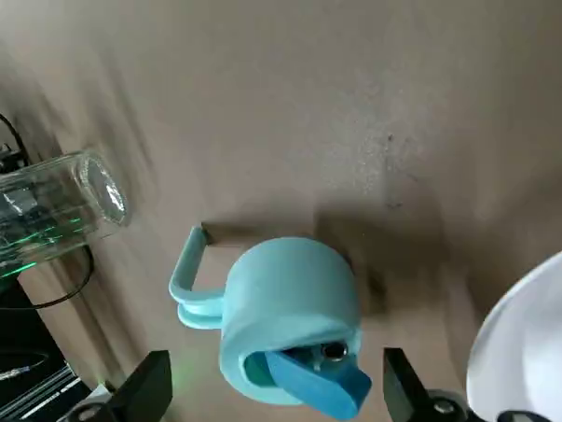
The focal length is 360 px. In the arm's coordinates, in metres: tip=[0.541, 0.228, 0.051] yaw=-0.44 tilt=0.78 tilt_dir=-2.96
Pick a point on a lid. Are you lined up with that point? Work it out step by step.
Lid: at (288, 316)
Where the gripper would land if lowered vertically: (279, 352)
Error right in the image ≈ 0.008 m
Error up in the image ≈ 0.027 m
Image right, in the arm's axes = (cos(yaw), sin(yaw)) = (cos(-0.44), sin(-0.44)) = (0.905, -0.426)
Image up, in the arm's axes = (-sin(yaw), cos(yaw)) = (0.426, 0.905)
Move = error right · image right + error up · image up = 0.008 · (0.905, -0.426) + 0.027 · (0.426, 0.905) = (0.019, 0.021) m
New position = tip + move = (0.541, 0.228) + (0.019, 0.021) = (0.560, 0.249) m
Length of the move = √(0.019² + 0.021²) = 0.028 m
Lined up (within 0.02 m)? 0.028 ≥ 0.02, so no
